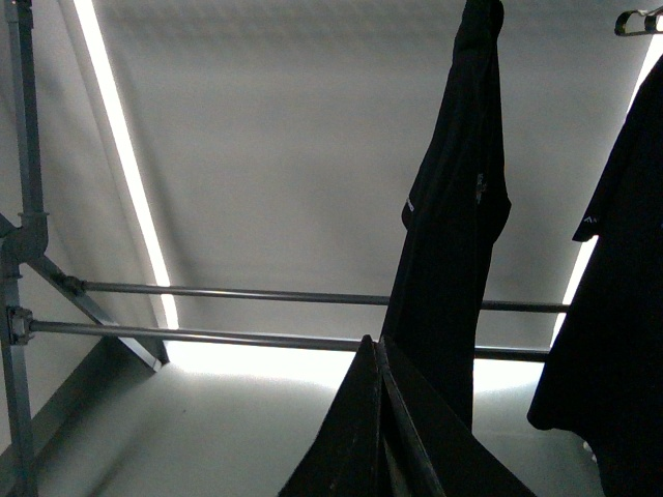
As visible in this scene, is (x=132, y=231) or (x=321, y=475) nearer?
(x=321, y=475)

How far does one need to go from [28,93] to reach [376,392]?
3.566 ft

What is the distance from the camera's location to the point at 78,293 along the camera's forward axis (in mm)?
1134

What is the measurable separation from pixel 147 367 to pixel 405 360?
1.788 m

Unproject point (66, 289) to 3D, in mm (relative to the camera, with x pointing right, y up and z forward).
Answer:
(-714, -96, 1102)

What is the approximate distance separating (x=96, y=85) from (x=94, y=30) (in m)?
0.136

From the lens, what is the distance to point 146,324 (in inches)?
62.53

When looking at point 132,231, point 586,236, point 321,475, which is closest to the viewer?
point 321,475

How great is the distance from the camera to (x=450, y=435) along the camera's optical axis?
66 mm

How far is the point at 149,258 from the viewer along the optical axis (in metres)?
1.441

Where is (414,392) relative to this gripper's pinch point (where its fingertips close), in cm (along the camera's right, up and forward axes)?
(0.7, -0.3, -2.4)

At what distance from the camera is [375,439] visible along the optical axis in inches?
2.63

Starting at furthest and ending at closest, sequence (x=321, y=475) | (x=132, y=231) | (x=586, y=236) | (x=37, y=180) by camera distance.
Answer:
(x=132, y=231)
(x=37, y=180)
(x=586, y=236)
(x=321, y=475)

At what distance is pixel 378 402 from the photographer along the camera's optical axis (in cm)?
7.6

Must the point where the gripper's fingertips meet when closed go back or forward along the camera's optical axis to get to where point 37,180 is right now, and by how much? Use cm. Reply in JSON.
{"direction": "forward", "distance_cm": 84.0}

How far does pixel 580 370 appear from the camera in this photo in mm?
783

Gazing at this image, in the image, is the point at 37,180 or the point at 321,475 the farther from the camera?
the point at 37,180

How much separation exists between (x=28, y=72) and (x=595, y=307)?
1.201m

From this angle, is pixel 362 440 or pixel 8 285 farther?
pixel 8 285

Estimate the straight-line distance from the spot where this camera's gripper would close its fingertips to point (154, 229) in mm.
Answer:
1494

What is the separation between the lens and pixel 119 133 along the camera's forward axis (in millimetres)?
1228

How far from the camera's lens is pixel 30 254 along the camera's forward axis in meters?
0.959

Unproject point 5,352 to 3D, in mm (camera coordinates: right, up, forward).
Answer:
(-744, -225, 931)

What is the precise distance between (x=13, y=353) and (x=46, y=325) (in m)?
0.100

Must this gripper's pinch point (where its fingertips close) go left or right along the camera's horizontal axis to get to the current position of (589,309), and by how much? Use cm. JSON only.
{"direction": "right", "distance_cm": 44.9}

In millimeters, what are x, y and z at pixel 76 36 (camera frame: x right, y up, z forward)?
(-663, 563, 1059)
